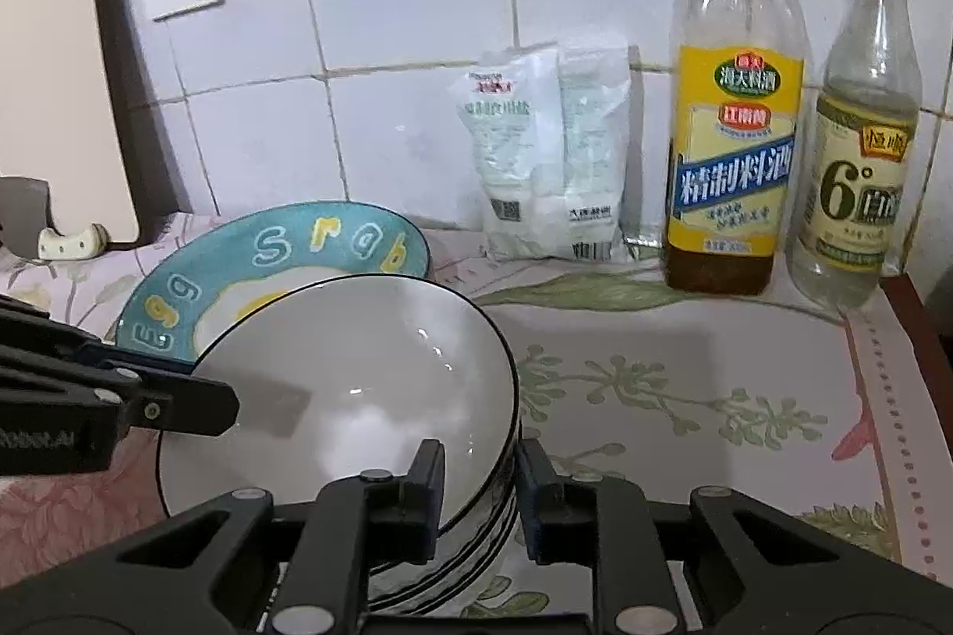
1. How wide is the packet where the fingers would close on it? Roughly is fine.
~99 mm.
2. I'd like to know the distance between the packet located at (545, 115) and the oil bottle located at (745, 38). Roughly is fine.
~137 mm.
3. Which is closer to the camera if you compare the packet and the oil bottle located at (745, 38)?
The oil bottle.
